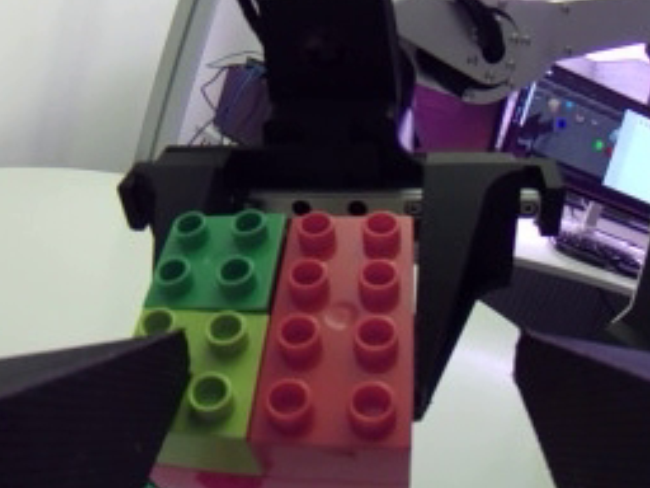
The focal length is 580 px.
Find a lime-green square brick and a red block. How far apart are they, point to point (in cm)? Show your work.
Lime-green square brick: at (206, 443), depth: about 10.3 cm
Red block: at (331, 418), depth: about 10.4 cm
Difference across the image: about 2.5 cm
Depth difference = 10.4 - 10.3 = 0.1 cm
Distance = sqrt(difference across the image^2 + depth difference^2) = sqrt(2.5^2 + 0.1^2) = 2.5 cm
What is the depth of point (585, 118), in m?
1.727
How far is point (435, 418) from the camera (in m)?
0.549
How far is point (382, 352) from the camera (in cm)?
10.9
